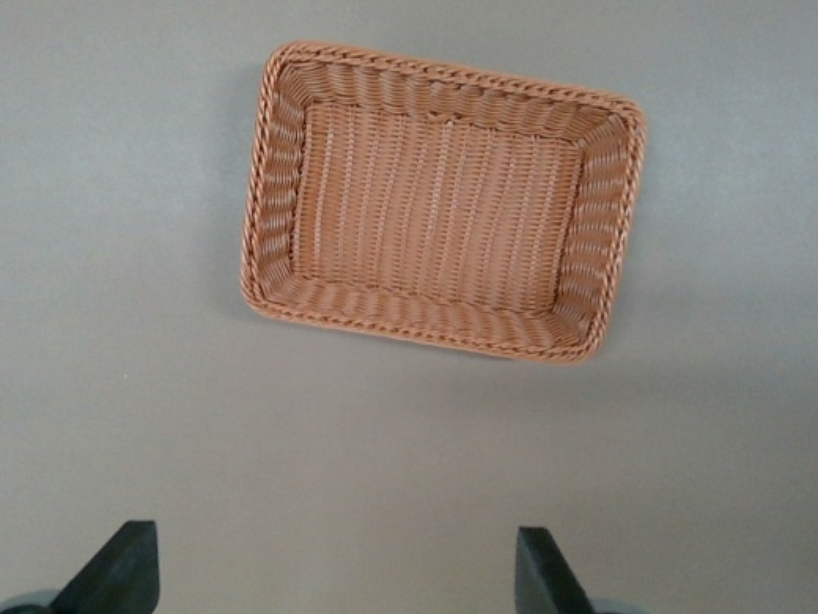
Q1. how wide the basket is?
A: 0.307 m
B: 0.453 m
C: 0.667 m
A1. A

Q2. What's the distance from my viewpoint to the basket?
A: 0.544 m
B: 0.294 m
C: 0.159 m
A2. A

